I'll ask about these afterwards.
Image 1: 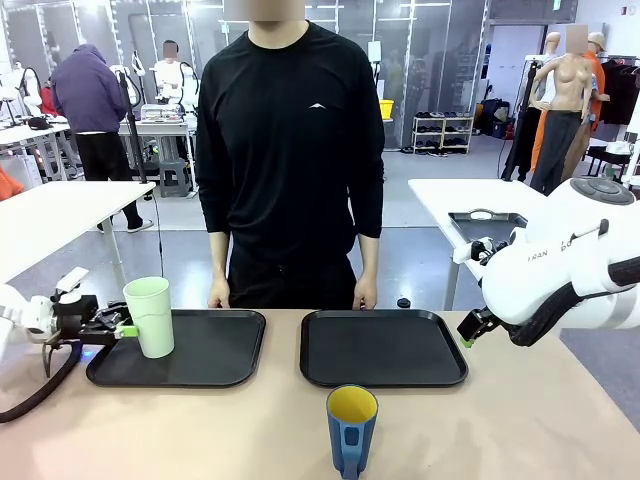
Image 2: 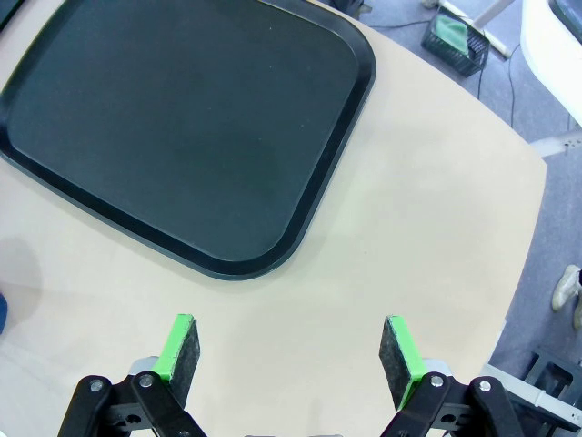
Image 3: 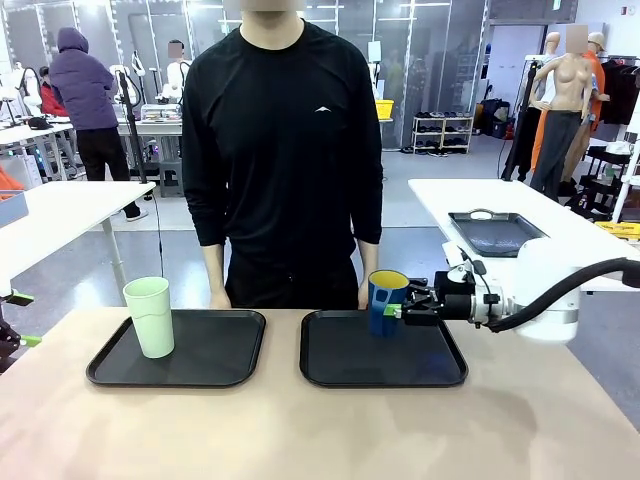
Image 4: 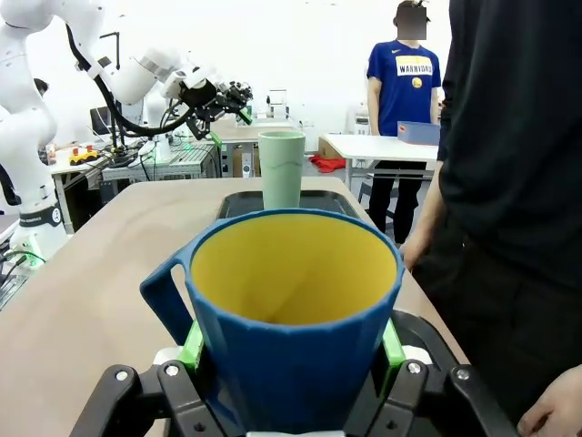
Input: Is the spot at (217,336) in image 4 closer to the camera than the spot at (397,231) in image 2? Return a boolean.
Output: true
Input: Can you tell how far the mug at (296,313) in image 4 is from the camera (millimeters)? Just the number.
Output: 155
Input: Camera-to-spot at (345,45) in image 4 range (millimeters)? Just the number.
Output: 4026
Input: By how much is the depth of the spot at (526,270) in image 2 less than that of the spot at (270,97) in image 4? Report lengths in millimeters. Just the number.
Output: 2779
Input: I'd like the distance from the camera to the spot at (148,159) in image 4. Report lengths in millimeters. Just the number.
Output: 1671
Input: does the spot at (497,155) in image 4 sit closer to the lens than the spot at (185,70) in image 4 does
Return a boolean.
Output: true
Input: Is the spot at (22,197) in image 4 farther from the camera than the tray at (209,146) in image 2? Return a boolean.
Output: true
